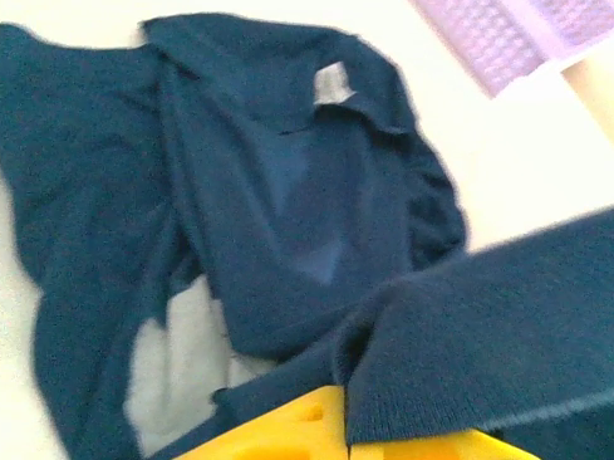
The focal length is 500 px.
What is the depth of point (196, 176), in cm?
31.7
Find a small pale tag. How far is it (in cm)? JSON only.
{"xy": [333, 89], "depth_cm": 44.9}
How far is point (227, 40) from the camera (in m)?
0.394
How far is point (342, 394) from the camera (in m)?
0.086
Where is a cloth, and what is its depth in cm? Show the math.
Location: (244, 158)
Endpoints: (35, 280), (454, 192)
Span in pixels = √((454 - 35)² + (280 - 192)²) = 428 px
Actual span ≈ 31.5 cm
Depth = focal length × actual span / span in pixels = 500 × 31.5 / 428 = 36.8 cm
